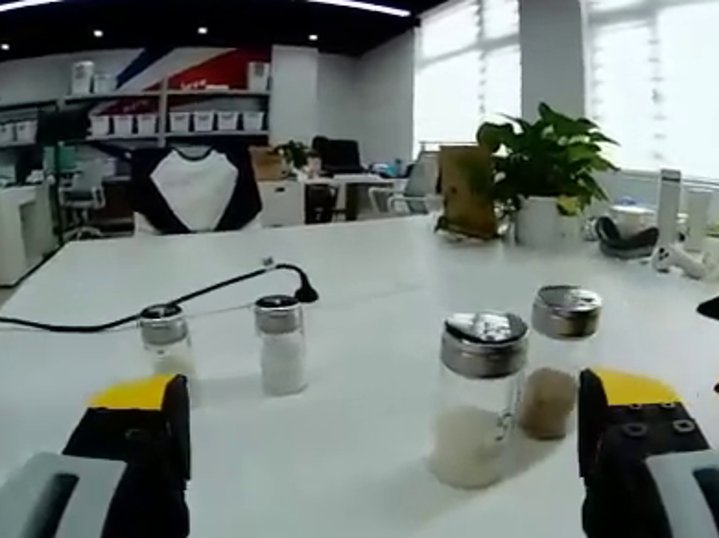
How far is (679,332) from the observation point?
1.302 ft

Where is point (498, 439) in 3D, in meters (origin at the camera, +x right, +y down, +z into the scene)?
(0.086, 0.114, 0.223)

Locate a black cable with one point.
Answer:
(135,312)

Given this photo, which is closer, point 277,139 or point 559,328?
point 559,328

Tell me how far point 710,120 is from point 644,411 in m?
2.452

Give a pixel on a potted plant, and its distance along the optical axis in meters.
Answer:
(544, 172), 0.839 meters

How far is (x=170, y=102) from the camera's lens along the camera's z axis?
4.247 meters

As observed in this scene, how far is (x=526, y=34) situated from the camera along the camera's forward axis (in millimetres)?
2454

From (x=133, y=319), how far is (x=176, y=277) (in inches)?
8.68

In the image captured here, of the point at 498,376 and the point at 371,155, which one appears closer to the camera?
the point at 498,376

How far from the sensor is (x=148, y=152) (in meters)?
1.106

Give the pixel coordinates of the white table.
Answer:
[338, 507]

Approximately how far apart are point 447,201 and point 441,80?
3218 mm

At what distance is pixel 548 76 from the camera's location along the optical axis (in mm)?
2382

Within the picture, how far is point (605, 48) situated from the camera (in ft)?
6.256

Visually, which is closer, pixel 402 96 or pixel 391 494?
pixel 391 494

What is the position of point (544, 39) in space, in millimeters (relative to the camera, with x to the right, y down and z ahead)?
(1405, -1703, 2317)

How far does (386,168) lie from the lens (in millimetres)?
3546

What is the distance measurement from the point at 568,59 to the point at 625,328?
258.4cm

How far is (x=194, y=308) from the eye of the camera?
54.2cm
